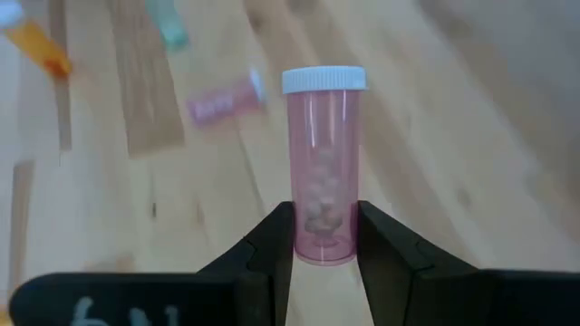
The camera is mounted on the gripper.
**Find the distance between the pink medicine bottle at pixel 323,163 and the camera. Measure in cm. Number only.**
9.2

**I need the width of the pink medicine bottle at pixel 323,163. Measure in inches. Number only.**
0.9

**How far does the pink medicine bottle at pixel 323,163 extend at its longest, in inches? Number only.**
2.4

